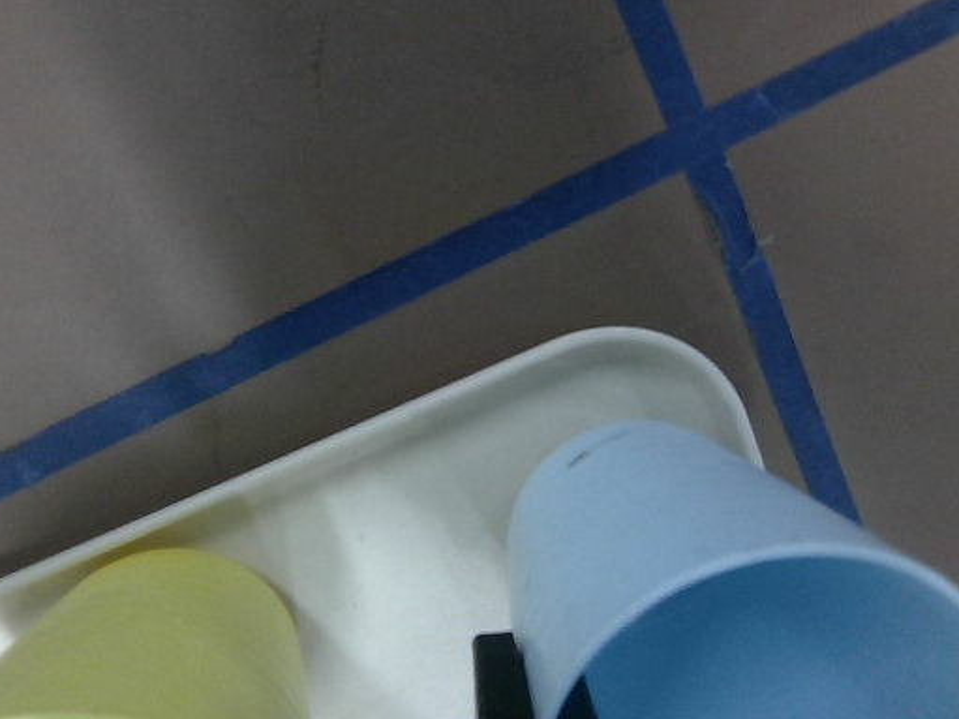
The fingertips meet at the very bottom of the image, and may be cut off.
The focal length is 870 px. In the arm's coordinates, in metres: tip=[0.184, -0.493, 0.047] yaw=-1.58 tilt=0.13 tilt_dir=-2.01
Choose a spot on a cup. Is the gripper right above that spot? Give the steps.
Cup: at (736, 622)
Where the gripper would land: (480, 575)
Error right in the picture ≈ 0.052 m
Error up in the picture ≈ -0.002 m
Picture right, in the arm's axes = (cos(yaw), sin(yaw)) = (cos(-1.58), sin(-1.58)) = (-0.009, -1.000)
Picture up, in the arm's axes = (-sin(yaw), cos(yaw)) = (1.000, -0.009)
Move = error right * picture right + error up * picture up = 0.052 * (-0.009, -1.000) + (-0.002) * (1.000, -0.009) = (-0.002, -0.052) m
Goal = tip + move = (0.184, -0.493) + (-0.002, -0.052) = (0.182, -0.545) m
Distance to move = sqrt((-0.002)^2 + (-0.052)^2) = 0.052 m
Lined up (within 0.02 m)? 0.052 >= 0.02, so no
